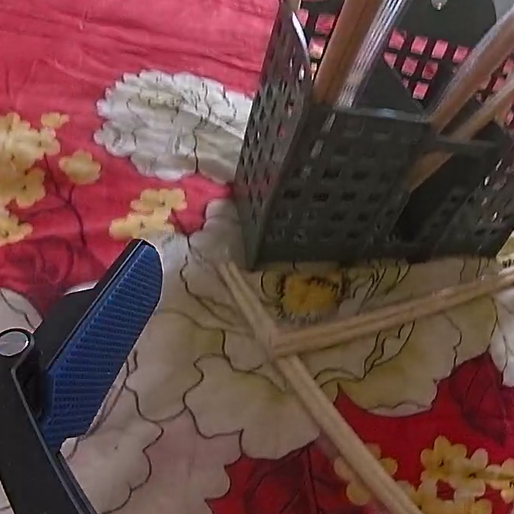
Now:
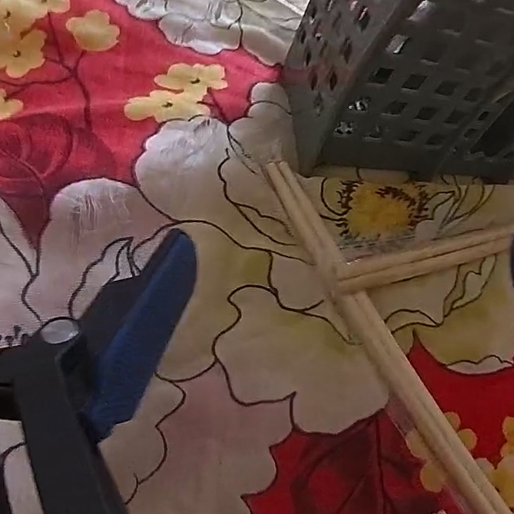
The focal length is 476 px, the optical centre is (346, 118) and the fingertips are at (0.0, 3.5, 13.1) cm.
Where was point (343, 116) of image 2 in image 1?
[271, 226]
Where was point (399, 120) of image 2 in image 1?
[317, 224]
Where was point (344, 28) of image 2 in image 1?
[264, 159]
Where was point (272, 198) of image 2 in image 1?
[222, 290]
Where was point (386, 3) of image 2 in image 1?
[284, 143]
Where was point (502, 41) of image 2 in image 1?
[385, 157]
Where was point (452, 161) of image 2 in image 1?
[373, 249]
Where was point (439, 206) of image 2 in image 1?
[360, 287]
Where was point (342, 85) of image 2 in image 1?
[265, 204]
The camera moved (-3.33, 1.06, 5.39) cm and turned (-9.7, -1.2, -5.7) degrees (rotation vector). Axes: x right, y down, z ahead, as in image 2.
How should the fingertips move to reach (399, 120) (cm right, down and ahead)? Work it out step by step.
Same point in image 1: (317, 224)
Lens distortion: small
Without the rotation = (317, 224) rotated by (9.7, 1.2, 5.7) degrees = (321, 139)
Disparity in x = 321 - 399 = -78 px
Pixels from centre = 321 - 346 = -25 px
Depth = (focal length * move right - pixels from centre * move ahead) / disparity = (476 * (-3.33) - (-25) * 5.39) / (-78) = (-1585.08 - (-134.75)) / (-78) = -1450.33 / (-78) = 18.6 cm
Right of the camera = (x - centre x) * depth / focal length = (399 - 346) * 18.6 / 476 = 2.1 cm
Down from the camera = (y - centre y) * depth / focal length = (120 - 118) * 18.6 / 476 = 0.1 cm
From the fingertips = (right, down, depth) - fingertips = (2.1, 0.1, 18.6) - (0.0, 3.5, 13.1) = (2.1, -3.4, 5.5) cm
Is that point where the fingertips would close? no
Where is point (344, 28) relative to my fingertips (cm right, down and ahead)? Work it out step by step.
Same point in image 1: (264, 159)
Lens distortion: small
Without the rotation = (264, 159) rotated by (9.7, 1.2, 5.7) degrees = (275, 70)
Disparity in x = 275 - 344 = -69 px
Pixels from centre = 275 - 346 = -71 px
Depth = (focal length * move right - pixels from centre * move ahead) / disparity = (476 * (-3.33) - (-71) * 5.39) / (-69) = (-1585.08 - (-382.69)) / (-69) = -1202.39 / (-69) = 17.4 cm
Right of the camera = (x - centre x) * depth / focal length = (344 - 346) * 17.4 / 476 = -0.1 cm
Down from the camera = (y - centre y) * depth / focal length = (28 - 118) * 17.4 / 476 = -3.3 cm
From the fingertips = (right, down, depth) - fingertips = (-0.1, -3.3, 17.4) - (0.0, 3.5, 13.1) = (-0.1, -6.8, 4.3) cm
Is that point where the fingertips would close? no
